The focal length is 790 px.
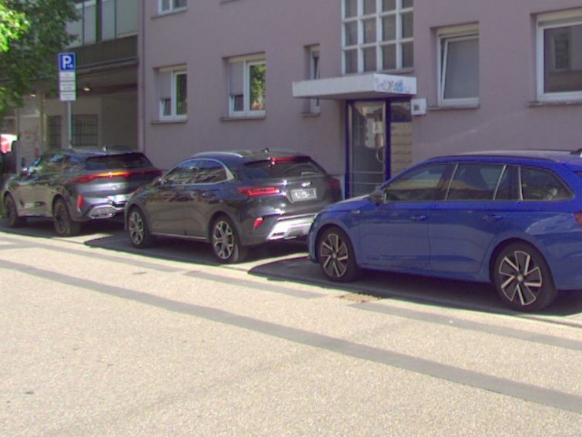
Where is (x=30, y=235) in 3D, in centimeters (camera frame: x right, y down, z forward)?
(-487, 27, 1661)

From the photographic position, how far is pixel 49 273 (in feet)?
35.8

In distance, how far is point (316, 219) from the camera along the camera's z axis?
9.53m

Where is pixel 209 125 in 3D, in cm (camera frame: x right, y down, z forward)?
(-190, -220, 1976)

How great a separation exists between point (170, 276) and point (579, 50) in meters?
8.29

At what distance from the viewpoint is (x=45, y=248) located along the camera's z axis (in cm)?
1419

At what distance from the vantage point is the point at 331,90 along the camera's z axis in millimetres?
14322

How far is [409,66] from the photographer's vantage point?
14.5m

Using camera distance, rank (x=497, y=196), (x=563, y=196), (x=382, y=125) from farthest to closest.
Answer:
1. (x=382, y=125)
2. (x=497, y=196)
3. (x=563, y=196)

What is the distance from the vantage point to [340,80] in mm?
14130

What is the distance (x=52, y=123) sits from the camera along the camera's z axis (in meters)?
32.7

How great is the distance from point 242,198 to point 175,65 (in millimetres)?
10979

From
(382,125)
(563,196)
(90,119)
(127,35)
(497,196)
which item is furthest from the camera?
(90,119)

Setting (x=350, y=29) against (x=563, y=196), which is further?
(x=350, y=29)

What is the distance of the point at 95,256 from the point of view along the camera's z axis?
1274 cm

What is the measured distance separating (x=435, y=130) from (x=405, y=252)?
19.3 ft

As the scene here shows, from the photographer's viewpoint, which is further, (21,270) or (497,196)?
(21,270)

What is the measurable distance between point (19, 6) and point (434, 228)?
58.8 ft

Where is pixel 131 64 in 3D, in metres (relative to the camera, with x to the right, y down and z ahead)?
(-5.14, -5.01, 27.33)

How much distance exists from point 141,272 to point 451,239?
4.72 m

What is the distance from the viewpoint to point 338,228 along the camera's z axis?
30.3 ft

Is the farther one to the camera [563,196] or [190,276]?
[190,276]

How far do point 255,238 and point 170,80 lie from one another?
38.5 feet
